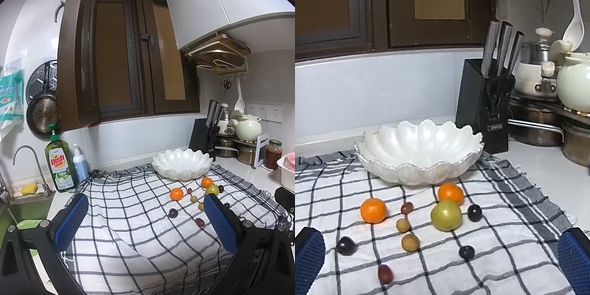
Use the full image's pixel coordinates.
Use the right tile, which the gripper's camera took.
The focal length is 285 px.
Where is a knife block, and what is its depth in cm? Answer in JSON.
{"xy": [487, 107], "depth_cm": 67.3}
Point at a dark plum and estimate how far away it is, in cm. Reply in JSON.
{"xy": [346, 246], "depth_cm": 37.2}
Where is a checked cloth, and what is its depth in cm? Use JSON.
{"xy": [437, 292], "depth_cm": 31.3}
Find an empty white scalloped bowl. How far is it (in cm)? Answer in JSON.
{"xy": [418, 152], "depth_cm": 71.0}
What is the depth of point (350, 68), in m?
0.694
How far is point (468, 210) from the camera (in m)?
0.454
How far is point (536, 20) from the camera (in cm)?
82.8
